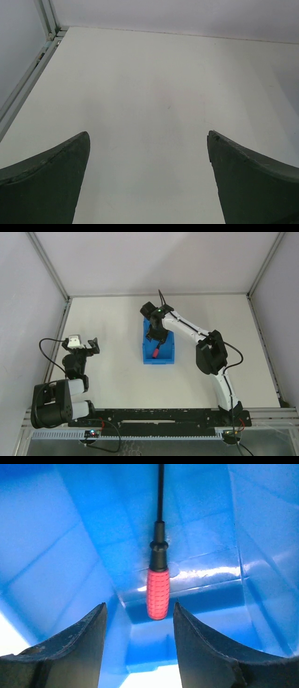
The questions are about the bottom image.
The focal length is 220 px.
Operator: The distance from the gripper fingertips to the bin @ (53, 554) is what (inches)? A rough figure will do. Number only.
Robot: 3
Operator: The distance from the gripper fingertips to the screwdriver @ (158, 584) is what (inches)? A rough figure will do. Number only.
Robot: 2
